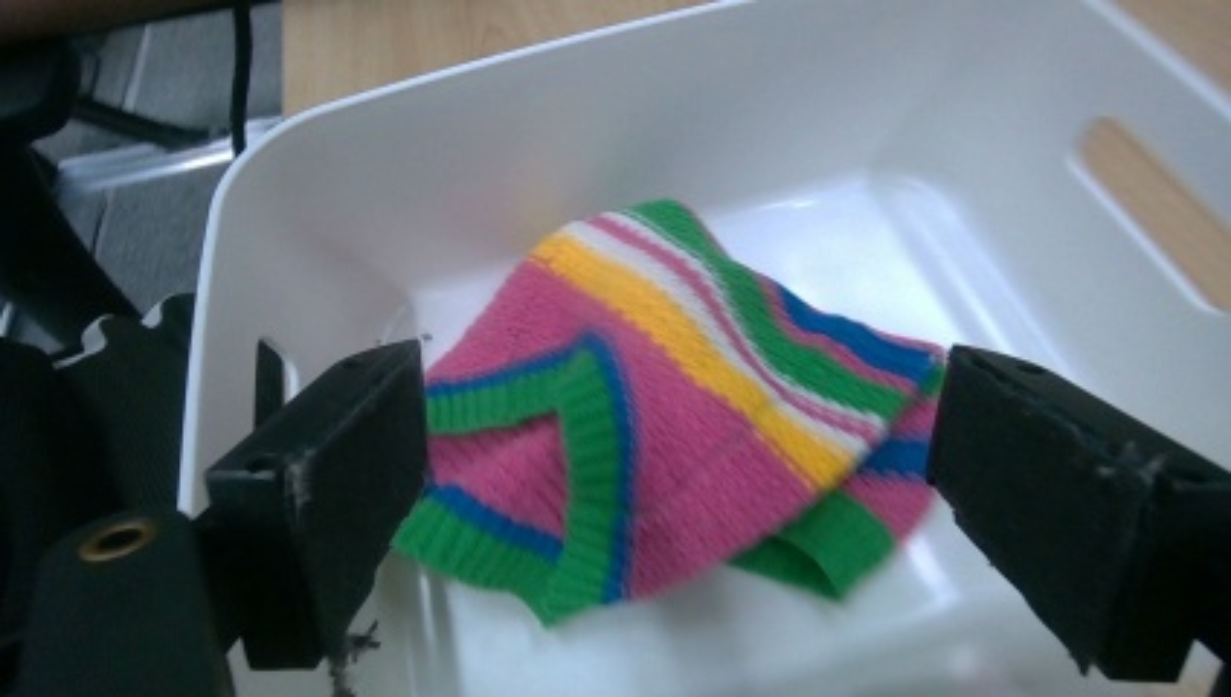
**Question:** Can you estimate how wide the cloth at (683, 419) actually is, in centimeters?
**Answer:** 16.5 cm

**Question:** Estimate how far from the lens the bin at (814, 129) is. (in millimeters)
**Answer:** 260 mm

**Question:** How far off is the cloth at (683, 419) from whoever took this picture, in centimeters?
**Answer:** 18.4 cm

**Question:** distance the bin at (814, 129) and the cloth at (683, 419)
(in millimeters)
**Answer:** 149 mm

